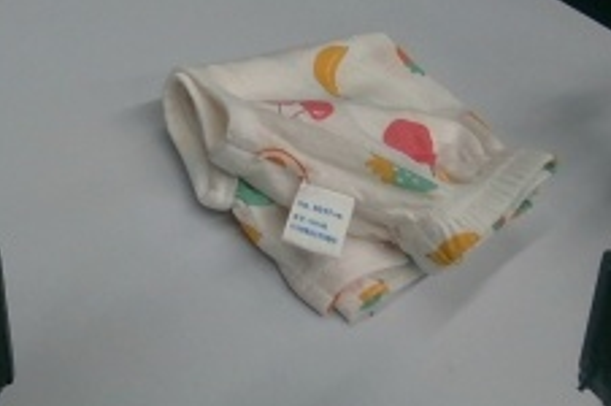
The small white care label at pixel (312, 231) measures 20 millimeters across.
The cloth at pixel (328, 115) sits 253 millimeters from the camera.
Measured point to point, the small white care label at pixel (312, 231) and the cloth at pixel (328, 115) are 73 millimeters apart.
The depth at the small white care label at pixel (312, 231) is 201 millimeters.
